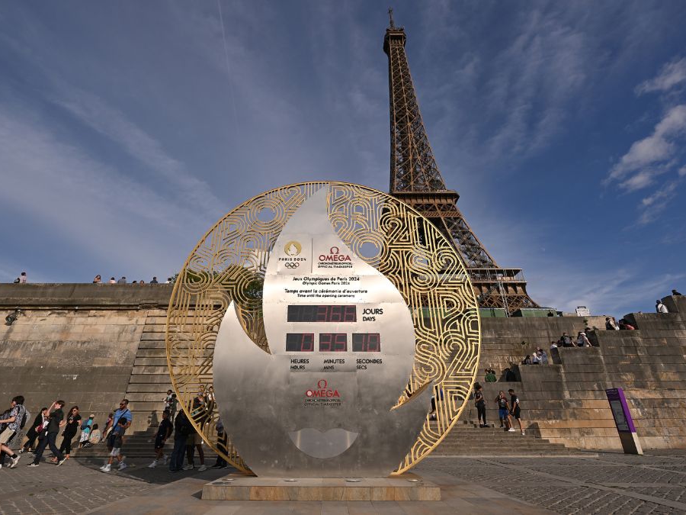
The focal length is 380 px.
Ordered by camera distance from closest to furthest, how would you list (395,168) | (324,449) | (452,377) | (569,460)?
(324,449) < (452,377) < (569,460) < (395,168)

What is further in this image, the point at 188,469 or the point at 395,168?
the point at 395,168

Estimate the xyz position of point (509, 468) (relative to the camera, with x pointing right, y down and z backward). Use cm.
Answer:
(394, 502, -911)

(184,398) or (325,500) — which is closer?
(325,500)

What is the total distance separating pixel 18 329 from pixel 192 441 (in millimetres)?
12150

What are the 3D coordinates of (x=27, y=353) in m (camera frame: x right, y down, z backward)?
(-13.10, 4.00, -15.32)

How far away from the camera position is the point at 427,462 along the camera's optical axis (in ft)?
34.3

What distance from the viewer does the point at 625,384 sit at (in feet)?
50.7

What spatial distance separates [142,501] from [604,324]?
22936 mm

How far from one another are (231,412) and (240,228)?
353 centimetres

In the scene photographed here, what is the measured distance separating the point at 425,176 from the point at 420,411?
3960 cm

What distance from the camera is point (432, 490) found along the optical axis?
5.45m

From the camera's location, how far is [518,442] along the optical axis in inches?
502

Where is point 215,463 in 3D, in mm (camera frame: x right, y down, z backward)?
(-3473, 5592, -10166)

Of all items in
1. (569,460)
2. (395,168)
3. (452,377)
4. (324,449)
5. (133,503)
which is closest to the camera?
(133,503)

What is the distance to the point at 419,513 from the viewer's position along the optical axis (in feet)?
15.5

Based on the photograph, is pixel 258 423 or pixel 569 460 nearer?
pixel 258 423

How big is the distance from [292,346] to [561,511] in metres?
4.36

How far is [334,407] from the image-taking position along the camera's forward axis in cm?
625

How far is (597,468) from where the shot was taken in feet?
30.6

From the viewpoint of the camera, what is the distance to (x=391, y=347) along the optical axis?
21.5 feet

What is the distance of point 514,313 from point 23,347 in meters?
24.6

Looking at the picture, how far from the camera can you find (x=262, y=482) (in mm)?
5728
